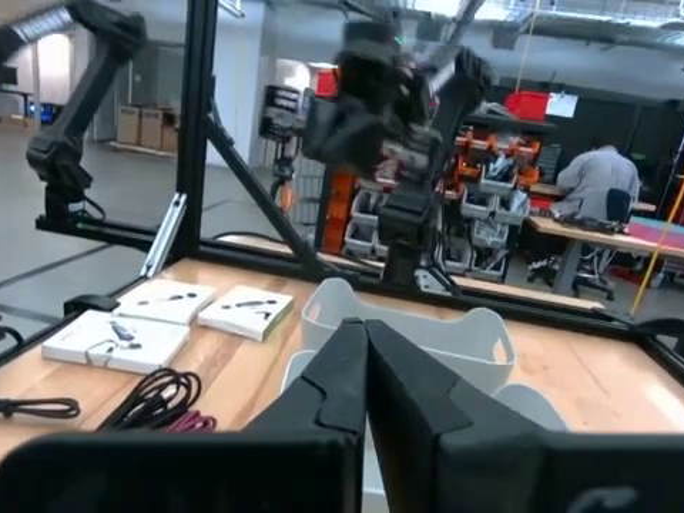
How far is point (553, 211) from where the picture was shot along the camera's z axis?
7.640ft

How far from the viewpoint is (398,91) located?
0.453 m

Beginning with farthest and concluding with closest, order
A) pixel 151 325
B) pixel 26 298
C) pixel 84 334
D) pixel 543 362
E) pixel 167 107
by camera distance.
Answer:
pixel 167 107 → pixel 26 298 → pixel 543 362 → pixel 151 325 → pixel 84 334

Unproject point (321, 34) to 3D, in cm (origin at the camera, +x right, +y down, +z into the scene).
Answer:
(-20.2, -212.4, 441.7)

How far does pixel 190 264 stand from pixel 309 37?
4.275 meters

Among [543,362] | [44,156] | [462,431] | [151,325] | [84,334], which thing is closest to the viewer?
[462,431]

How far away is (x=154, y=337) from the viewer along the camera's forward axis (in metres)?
0.472

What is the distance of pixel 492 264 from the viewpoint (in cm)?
214.0

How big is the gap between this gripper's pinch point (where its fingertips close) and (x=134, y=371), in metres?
0.381

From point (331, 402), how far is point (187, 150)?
69.0 centimetres

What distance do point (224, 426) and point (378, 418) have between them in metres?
0.323

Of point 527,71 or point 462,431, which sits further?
point 527,71

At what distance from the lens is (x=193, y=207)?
72.3cm

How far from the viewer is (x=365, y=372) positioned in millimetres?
81

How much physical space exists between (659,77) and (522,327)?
4.157 m

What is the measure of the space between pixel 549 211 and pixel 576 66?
2255 millimetres

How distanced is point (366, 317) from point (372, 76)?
0.245 m

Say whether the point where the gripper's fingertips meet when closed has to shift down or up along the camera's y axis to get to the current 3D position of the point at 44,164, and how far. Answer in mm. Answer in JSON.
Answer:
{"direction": "up", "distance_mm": 167}

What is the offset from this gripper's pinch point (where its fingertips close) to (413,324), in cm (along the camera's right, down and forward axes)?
(7.2, 5.4, 39.3)

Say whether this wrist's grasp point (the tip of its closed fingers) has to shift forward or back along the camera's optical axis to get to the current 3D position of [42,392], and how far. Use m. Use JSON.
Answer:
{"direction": "forward", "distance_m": 0.261}

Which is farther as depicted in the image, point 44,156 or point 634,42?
point 634,42

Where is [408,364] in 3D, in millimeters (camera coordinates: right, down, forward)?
(11, 18, 79)

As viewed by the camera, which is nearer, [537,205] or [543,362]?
[543,362]

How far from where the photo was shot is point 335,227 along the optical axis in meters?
2.444

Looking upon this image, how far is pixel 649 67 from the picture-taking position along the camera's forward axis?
12.534 ft

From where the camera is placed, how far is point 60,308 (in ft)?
6.795

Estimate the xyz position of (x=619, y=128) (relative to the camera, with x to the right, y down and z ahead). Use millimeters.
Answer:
(2142, -988, 3680)
